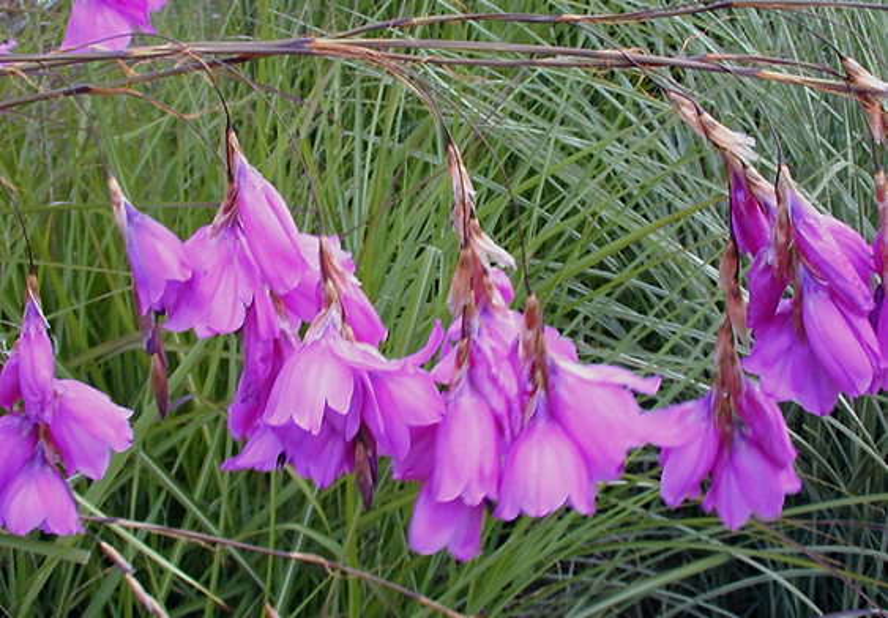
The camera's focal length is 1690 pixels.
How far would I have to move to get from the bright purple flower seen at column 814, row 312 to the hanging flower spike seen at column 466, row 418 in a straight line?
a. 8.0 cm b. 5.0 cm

a

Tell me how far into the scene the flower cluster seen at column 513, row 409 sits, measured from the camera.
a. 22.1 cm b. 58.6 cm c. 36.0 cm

c

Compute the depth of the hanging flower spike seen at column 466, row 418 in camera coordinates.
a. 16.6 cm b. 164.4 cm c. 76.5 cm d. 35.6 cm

d

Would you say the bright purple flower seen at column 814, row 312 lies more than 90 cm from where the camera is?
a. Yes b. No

b

